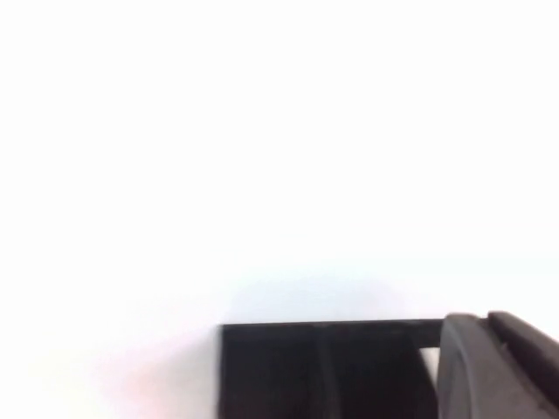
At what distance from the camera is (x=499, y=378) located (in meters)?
0.08

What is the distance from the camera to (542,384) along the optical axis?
0.09 metres
